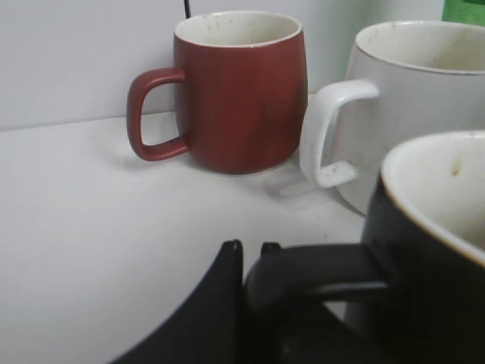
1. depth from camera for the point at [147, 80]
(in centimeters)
I'd estimate 20.9 cm.
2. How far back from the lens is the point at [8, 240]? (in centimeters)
Somewhere near 19.7 cm.
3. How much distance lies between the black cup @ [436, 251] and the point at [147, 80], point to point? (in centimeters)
roughly 17.8 cm
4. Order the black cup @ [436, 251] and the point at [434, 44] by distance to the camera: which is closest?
The black cup @ [436, 251] is the nearer one.
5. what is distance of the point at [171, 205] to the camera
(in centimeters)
About 21.8 cm.
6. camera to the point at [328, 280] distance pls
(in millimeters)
That's 72 mm.
